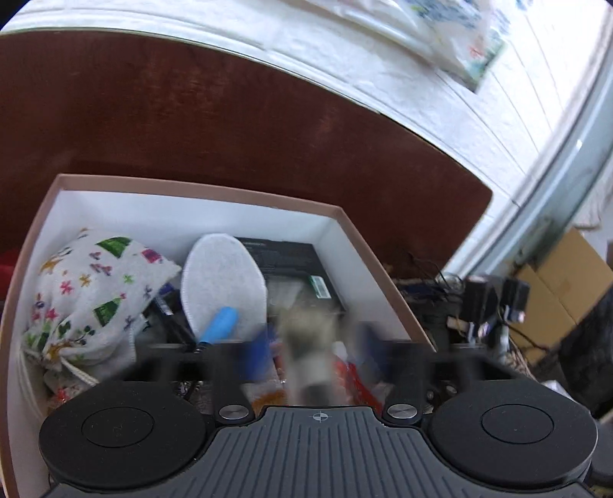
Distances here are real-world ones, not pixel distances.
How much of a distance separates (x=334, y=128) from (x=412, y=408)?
0.862 feet

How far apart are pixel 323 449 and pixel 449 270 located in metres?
0.76

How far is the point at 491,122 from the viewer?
387mm

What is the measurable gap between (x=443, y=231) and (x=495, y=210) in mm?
273

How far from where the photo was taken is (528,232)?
0.82 meters

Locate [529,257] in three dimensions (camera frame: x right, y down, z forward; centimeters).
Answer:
(93.2, -1.2, 101.2)

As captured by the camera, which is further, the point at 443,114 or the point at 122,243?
the point at 443,114

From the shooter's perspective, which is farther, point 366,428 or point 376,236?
point 376,236

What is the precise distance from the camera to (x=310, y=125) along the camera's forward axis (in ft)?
0.82

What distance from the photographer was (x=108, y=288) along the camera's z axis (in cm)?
14.5

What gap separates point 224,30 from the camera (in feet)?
0.57

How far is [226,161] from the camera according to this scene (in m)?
0.24

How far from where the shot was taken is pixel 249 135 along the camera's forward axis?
0.765 feet

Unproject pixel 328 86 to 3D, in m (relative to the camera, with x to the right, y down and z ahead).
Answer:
(0.011, -0.177, 0.253)

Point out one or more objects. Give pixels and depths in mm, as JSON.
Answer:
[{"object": "soft cloth pouch", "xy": [88, 295], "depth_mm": 130}, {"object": "blue pen-like tube", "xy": [220, 324], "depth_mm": 194}, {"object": "flat black carton", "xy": [287, 261], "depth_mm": 299}, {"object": "open box", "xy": [192, 190], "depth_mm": 233}]

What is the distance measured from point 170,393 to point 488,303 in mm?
353

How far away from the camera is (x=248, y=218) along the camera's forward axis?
0.28 m

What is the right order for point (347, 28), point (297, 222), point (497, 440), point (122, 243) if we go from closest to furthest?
point (497, 440) → point (122, 243) → point (347, 28) → point (297, 222)
